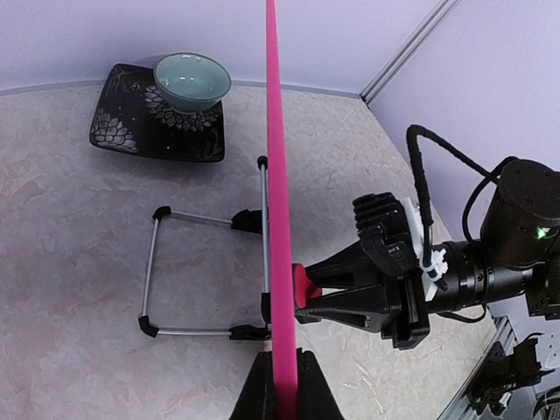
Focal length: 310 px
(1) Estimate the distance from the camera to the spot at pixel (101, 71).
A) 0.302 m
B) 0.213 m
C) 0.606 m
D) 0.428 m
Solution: D
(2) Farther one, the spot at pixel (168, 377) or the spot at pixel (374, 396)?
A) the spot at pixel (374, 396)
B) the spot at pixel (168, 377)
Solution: A
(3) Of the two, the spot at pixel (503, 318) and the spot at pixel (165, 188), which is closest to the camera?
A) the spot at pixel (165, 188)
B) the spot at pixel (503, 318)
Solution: A
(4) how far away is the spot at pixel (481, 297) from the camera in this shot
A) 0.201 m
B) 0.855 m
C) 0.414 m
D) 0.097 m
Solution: A
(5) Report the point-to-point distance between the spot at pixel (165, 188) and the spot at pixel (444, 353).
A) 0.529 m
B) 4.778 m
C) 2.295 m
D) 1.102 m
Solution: A
